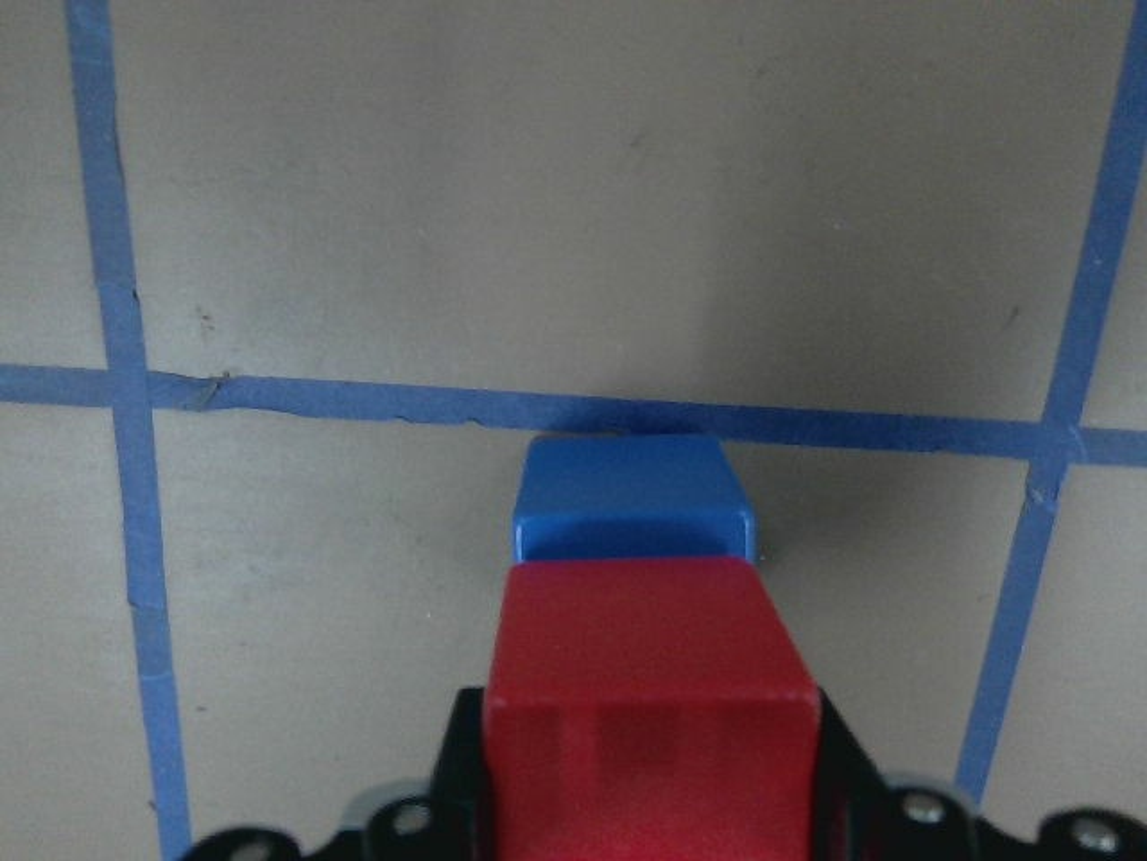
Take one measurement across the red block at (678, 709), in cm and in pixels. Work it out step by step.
True size ≈ 4.9 cm
Opposite edges: (486, 709), (818, 709)
Apparent size = 818 - 486 = 332 px
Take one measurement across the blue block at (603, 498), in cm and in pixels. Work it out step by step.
True size ≈ 4.8 cm
Opposite edges: (518, 498), (746, 498)
Apparent size = 746 - 518 = 228 px
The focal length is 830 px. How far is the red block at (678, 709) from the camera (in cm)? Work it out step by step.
Depth = focal length × true size / apparent size = 830 × 4.9 / 332 = 12.3 cm
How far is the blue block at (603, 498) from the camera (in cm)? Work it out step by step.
Depth = focal length × true size / apparent size = 830 × 4.8 / 228 = 17.5 cm
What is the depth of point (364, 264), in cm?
20.1
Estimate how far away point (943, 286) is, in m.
0.203
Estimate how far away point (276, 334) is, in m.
0.207
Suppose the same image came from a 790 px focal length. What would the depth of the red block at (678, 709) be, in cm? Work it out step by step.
Depth = focal length × true size / apparent size = 790 × 4.9 / 332 = 11.7 cm
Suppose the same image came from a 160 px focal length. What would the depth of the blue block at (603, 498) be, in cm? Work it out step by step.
Depth = focal length × true size / apparent size = 160 × 4.8 / 228 = 3.4 cm
